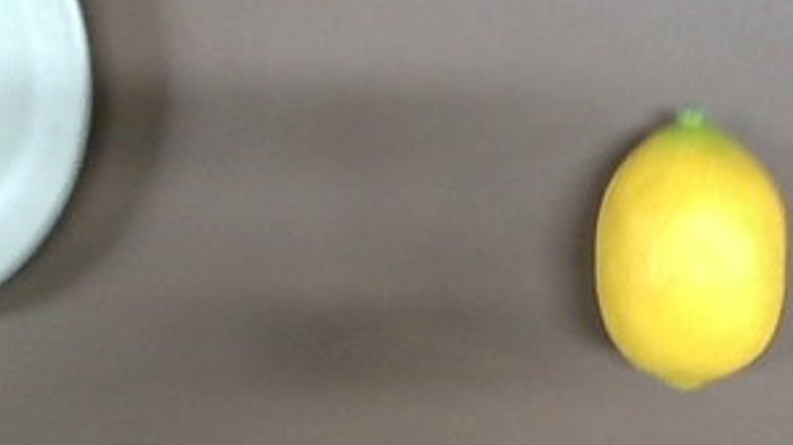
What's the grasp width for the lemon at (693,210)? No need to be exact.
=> Close to 6 cm.
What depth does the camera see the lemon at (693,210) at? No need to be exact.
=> It's roughly 31 cm from the lens.
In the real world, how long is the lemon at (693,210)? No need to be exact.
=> Around 9 cm long.
